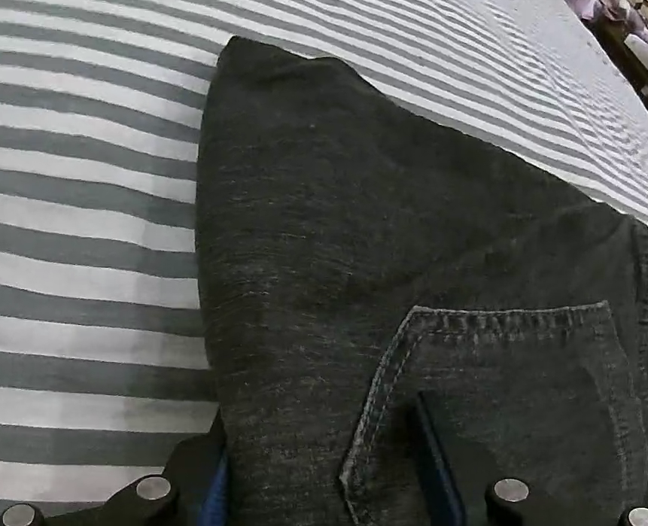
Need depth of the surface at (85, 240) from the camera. ~11.8 centimeters
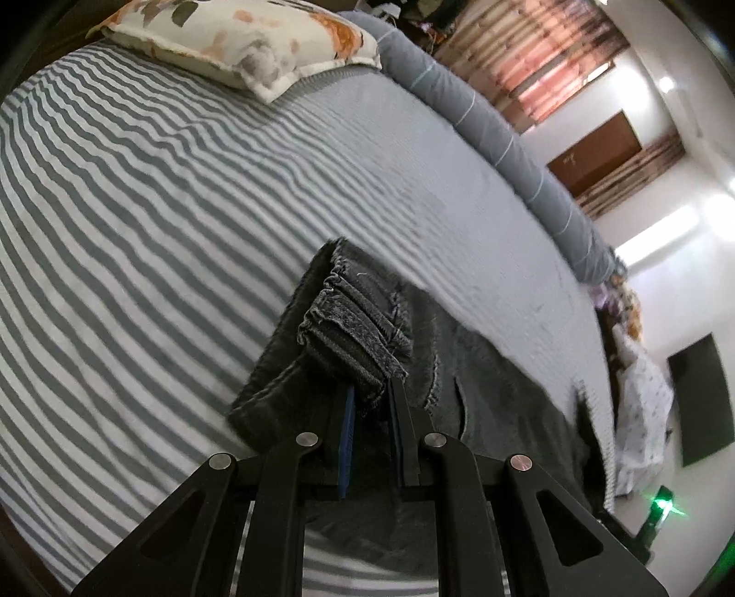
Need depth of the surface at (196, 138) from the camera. ~18.9 centimeters
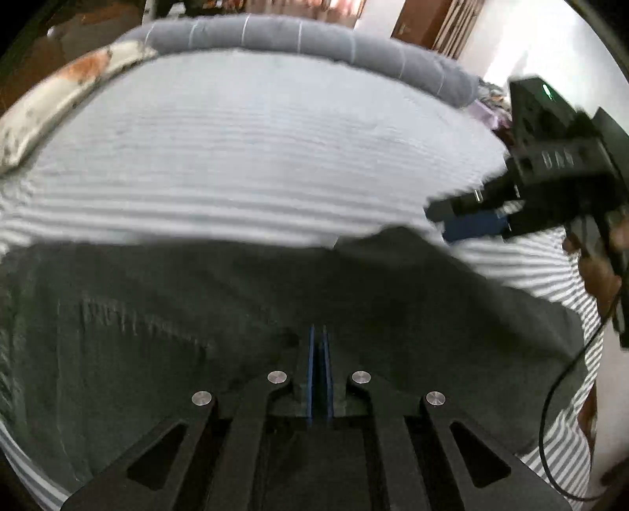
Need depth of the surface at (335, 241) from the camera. ~17.7 centimeters
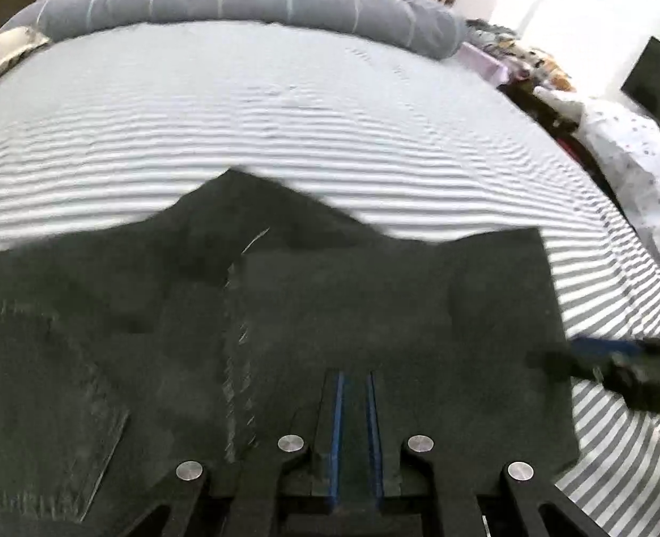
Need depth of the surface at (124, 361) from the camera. ~14.0 centimeters
